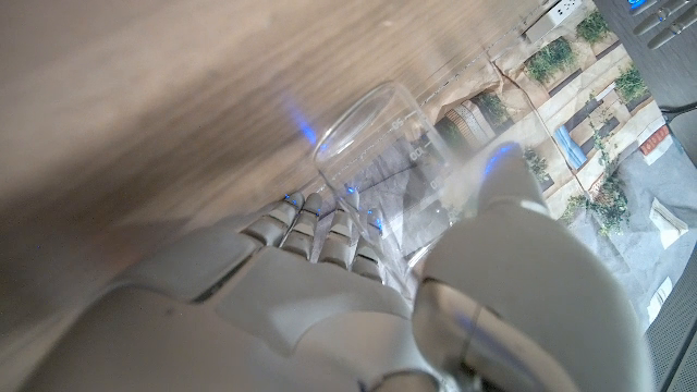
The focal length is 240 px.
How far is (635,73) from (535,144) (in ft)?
1.927

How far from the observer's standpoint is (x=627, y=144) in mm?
814

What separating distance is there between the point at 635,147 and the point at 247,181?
1.246 metres

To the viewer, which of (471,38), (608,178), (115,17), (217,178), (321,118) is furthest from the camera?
(608,178)

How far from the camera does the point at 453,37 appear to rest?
15.1cm

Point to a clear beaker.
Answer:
(375,163)

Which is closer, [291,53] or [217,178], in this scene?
[291,53]

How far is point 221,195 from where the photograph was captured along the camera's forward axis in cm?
9.2

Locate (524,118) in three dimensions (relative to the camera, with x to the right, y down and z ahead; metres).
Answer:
(0.509, -0.237, 0.719)

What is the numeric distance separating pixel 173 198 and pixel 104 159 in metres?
0.029

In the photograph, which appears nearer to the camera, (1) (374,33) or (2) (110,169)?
(2) (110,169)

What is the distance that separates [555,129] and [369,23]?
0.931 metres

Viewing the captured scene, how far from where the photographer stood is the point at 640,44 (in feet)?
2.912

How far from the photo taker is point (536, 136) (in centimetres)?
71.8

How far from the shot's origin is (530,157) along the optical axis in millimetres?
699

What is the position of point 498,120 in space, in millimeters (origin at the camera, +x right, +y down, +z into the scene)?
(417, -224, 695)

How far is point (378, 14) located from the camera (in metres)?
0.066

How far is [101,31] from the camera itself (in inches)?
1.08
